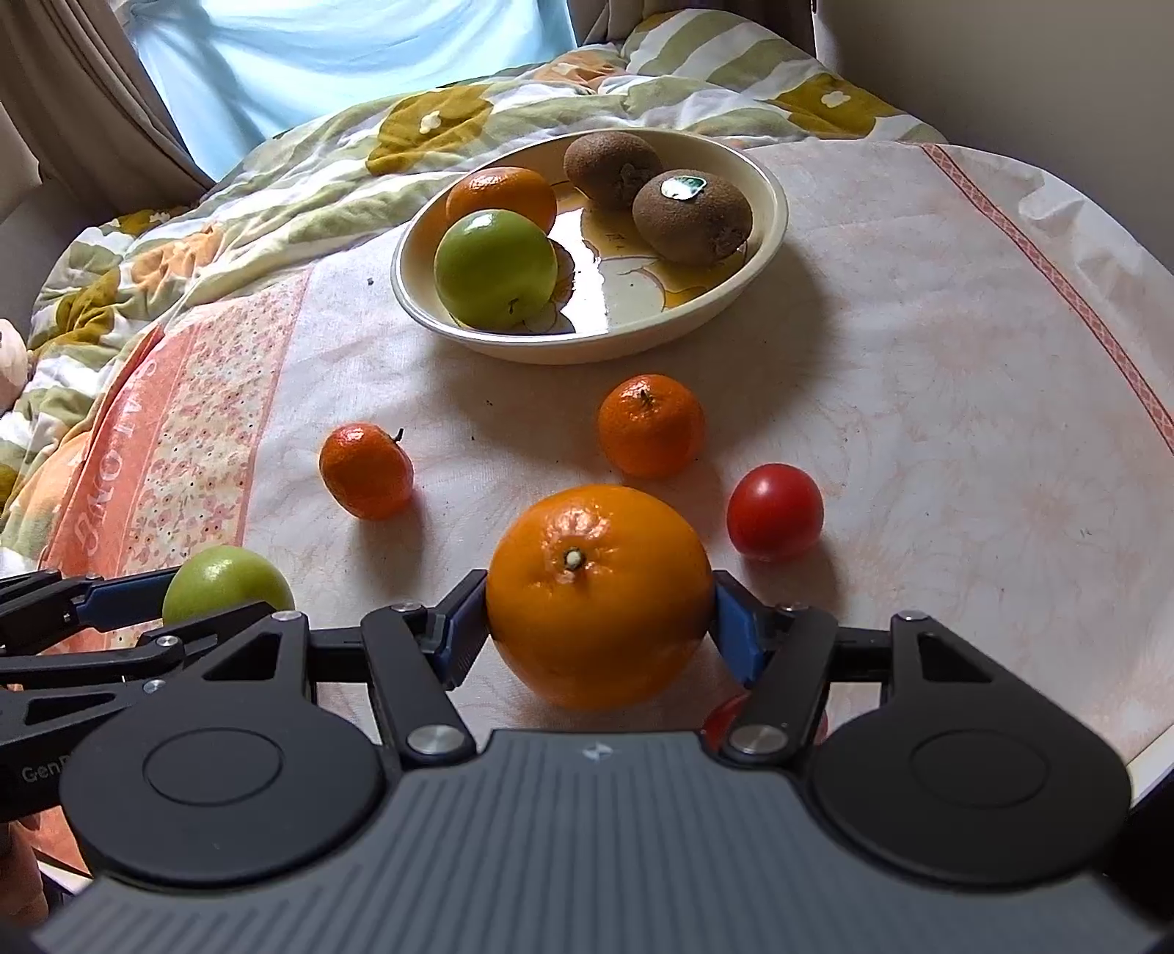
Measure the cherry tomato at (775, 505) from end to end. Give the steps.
Real span ~ 3.1 cm
Edges: (775, 463), (775, 560)
Apparent span = 560 - 463 = 97 px
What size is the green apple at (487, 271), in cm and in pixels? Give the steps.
Real span ~ 5.4 cm
Edges: (439, 297), (548, 240)
Apparent span = sqrt((548 - 439)**2 + (297 - 240)**2) = 123 px
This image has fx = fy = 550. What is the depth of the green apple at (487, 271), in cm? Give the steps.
Depth = focal length * real span / apparent span = 550 * 5.4 / 123 = 24.1 cm
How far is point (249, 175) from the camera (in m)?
1.003
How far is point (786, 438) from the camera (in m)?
0.200
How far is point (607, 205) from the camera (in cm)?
28.4
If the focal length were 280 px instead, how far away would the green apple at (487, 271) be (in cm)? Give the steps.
Depth = focal length * real span / apparent span = 280 * 5.4 / 123 = 12.3 cm
